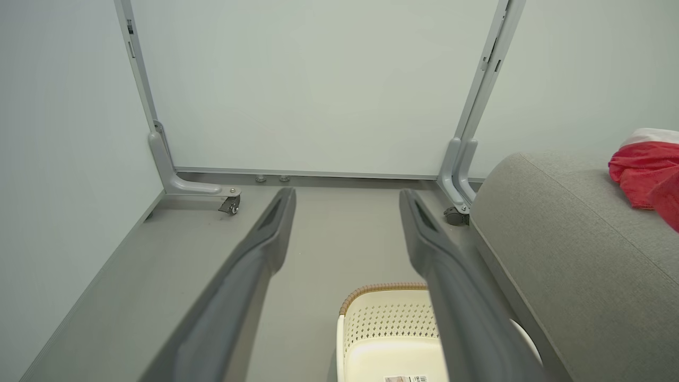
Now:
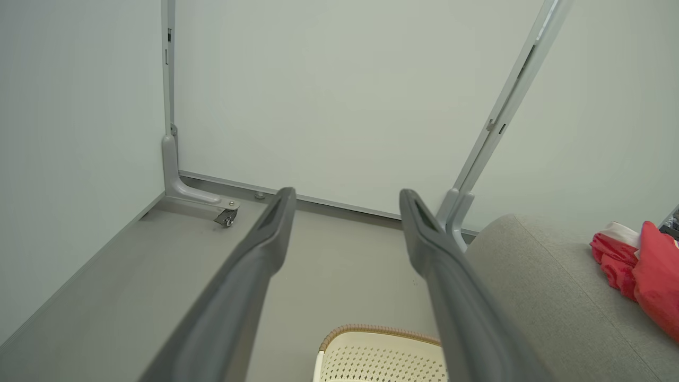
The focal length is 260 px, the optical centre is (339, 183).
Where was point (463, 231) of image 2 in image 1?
[470, 180]
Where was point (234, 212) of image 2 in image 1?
[237, 198]
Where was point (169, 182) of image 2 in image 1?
[166, 180]
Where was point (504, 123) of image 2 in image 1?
[498, 59]
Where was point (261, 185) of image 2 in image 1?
[259, 168]
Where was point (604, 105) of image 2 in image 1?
[603, 22]
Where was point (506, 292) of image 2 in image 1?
[520, 231]
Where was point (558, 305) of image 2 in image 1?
[575, 235]
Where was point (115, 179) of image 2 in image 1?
[108, 185]
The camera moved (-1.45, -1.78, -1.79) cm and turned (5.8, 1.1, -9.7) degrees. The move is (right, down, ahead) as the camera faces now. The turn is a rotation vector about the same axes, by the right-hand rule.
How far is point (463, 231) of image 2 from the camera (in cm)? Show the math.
In image 1: (470, 180)
Lens distortion: small
Corrected for the turn = (470, 180) rotated by (-5.8, -1.1, 9.7) degrees = (461, 228)
Parallax in y = 228 − 231 = -3 px, too small to triangulate
Estimated depth ≈ 102.3 cm
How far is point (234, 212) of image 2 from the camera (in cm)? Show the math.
In image 1: (237, 198)
Lens distortion: small
Corrected for the turn = (237, 198) rotated by (-5.8, -1.1, 9.7) degrees = (227, 207)
Parallax in x = 227 − 234 = -7 px, too small to triangulate
Estimated depth ≈ 79.5 cm
